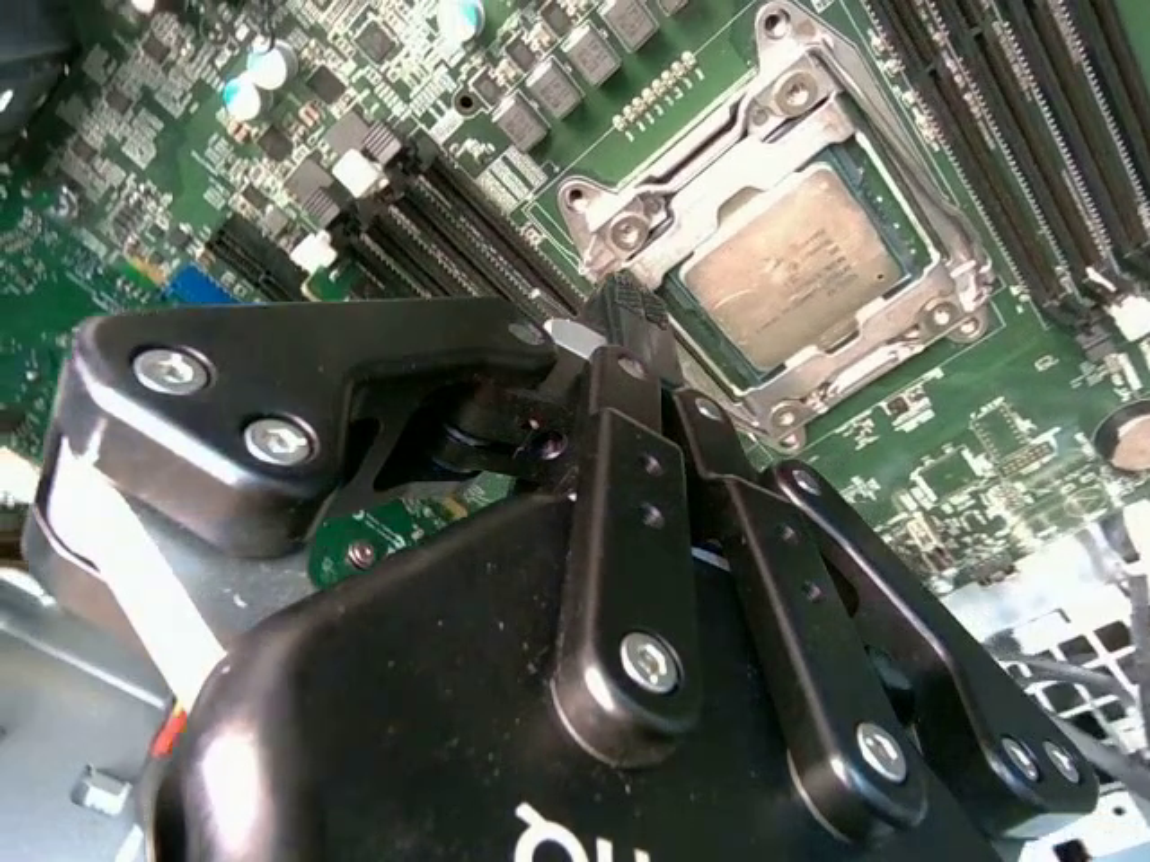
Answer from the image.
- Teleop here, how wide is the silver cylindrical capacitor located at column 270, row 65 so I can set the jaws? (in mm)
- 10 mm
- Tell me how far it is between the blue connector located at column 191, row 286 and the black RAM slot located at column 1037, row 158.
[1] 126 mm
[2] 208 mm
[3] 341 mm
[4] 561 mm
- [2]
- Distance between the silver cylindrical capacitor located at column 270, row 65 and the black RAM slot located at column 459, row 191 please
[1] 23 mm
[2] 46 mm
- [2]
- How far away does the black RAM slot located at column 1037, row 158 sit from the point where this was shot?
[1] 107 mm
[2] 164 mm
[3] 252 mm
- [2]
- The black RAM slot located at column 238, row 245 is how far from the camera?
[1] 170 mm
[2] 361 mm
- [1]
